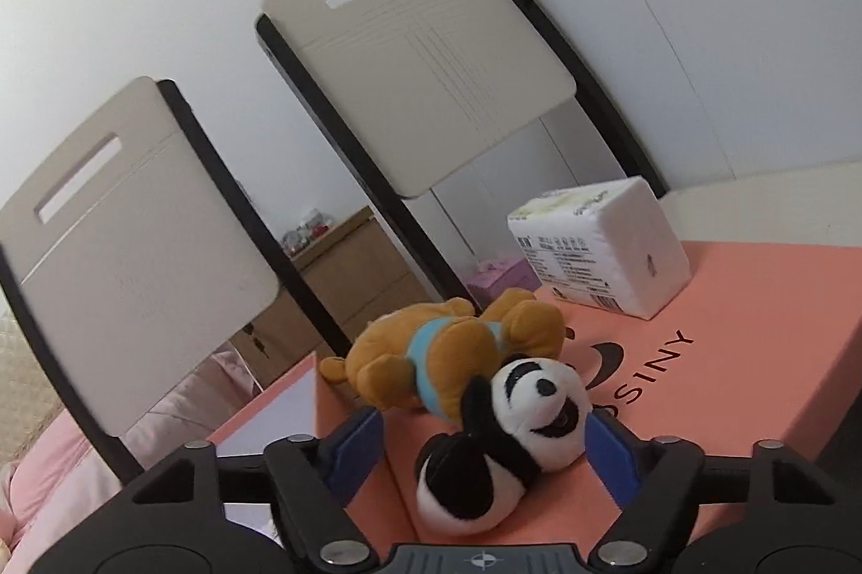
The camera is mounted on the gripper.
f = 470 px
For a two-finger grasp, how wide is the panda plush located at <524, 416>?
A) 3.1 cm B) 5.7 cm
B)
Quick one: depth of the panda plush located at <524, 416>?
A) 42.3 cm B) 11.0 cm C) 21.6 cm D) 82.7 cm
C)
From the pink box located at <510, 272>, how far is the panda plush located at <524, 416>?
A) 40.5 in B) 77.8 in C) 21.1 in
A)
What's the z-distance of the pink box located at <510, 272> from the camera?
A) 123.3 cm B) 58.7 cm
A)
